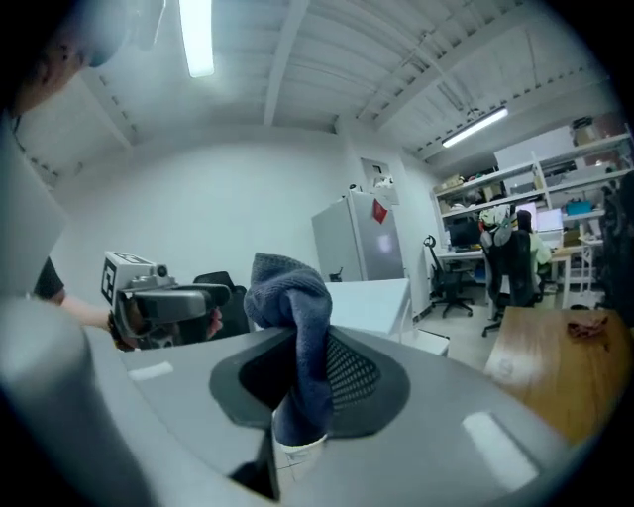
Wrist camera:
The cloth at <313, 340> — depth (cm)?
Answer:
About 8.5 centimetres
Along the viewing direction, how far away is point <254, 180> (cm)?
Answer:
About 131.5 centimetres
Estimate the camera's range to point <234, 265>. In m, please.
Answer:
About 1.207 metres
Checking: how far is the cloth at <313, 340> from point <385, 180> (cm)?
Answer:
About 201.5 centimetres
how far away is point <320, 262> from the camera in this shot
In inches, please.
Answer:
About 54.3 inches
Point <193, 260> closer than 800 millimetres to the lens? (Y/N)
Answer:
N
